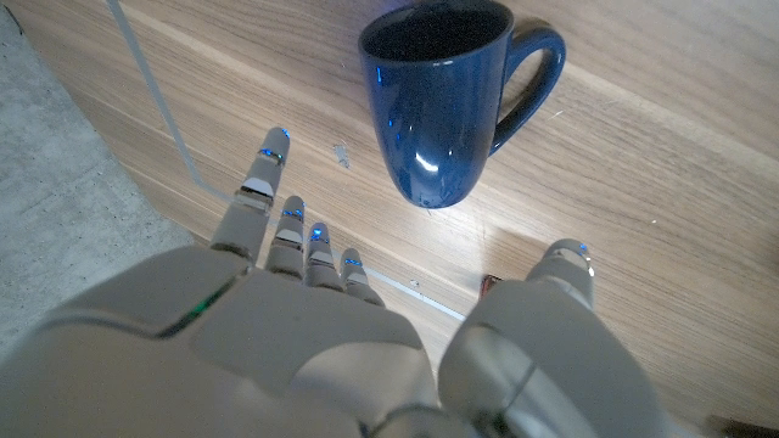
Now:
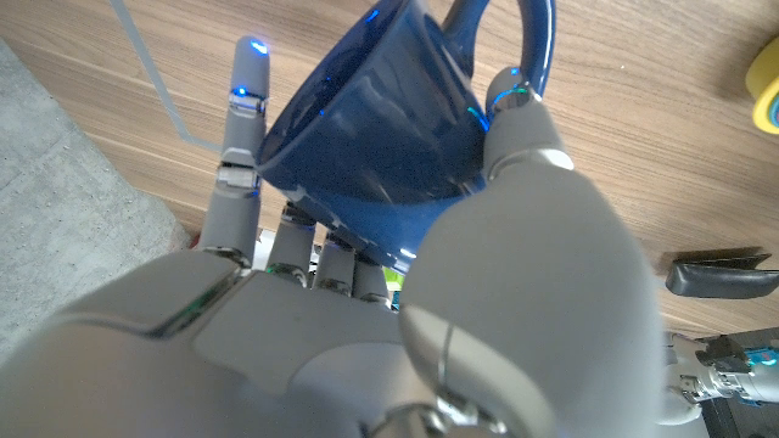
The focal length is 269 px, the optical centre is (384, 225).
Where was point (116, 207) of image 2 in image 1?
[137, 227]
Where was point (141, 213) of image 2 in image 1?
[161, 233]
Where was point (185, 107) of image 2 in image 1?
[199, 160]
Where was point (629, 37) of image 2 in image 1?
[663, 194]
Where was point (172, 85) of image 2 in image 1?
[189, 141]
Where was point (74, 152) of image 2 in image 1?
[107, 177]
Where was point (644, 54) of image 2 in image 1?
[682, 215]
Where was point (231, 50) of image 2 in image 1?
[241, 126]
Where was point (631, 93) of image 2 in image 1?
[665, 248]
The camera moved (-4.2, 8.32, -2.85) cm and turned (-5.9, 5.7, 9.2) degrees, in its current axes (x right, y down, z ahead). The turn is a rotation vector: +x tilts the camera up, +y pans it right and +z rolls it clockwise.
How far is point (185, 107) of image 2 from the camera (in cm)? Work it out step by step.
In image 1: (199, 160)
Lens distortion: small, but non-square pixels can throw off triangulation
Depth ~ 41.8 cm
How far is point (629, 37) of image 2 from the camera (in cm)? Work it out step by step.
In image 1: (663, 194)
Lens distortion: small, but non-square pixels can throw off triangulation
Depth ~ 24.3 cm
